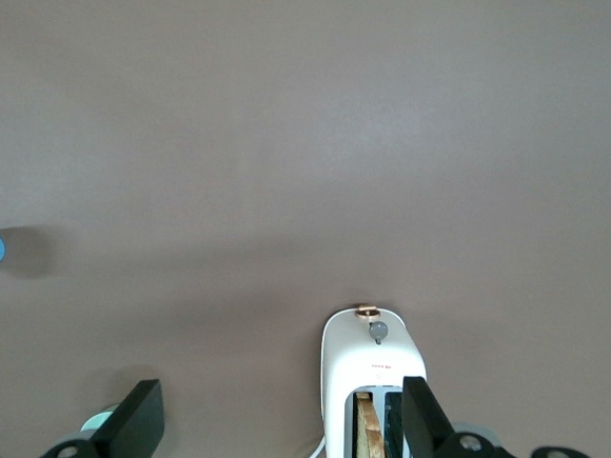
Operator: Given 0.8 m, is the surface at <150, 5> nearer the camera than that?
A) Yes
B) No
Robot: A
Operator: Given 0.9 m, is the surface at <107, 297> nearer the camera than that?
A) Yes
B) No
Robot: A
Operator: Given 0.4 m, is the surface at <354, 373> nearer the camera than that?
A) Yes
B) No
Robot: B
